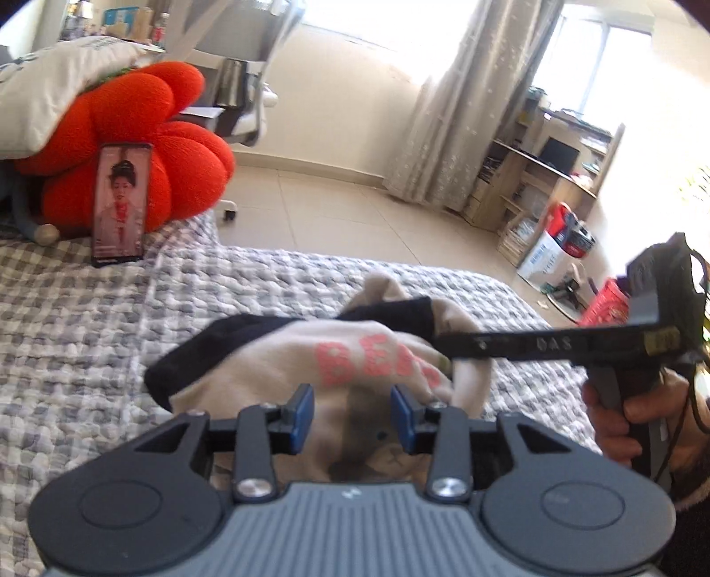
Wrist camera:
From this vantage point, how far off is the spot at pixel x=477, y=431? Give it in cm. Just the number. 8.7
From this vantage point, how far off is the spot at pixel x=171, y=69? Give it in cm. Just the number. 36.9
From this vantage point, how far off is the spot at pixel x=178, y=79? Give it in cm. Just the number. 37.6
